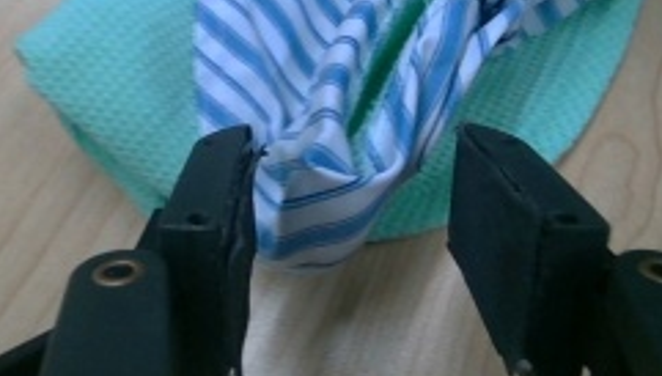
I want to know how far point (449, 111) is from the camera. [cm] Say it as you would aloud. Answer: twelve centimetres
What is the distance between the camera and point (75, 37)? [cm] Say it as you would aloud. Answer: fourteen centimetres
I want to know how far point (352, 333) is from the camera. [cm] Say it as you would aloud. Answer: fourteen centimetres
distance from point (28, 141) to point (630, 141)? [cm] Say it as you would aloud. Answer: sixteen centimetres
Estimate the distance between the camera and point (630, 141). [cm] Say it as you would aloud. Answer: fifteen centimetres
Find the distance between point (399, 56) and the camera. [cm] Say it as you would aloud. Answer: fourteen centimetres
How much distance separates the camera from point (517, 133)? [cm] Say it as you would aloud. Answer: fifteen centimetres
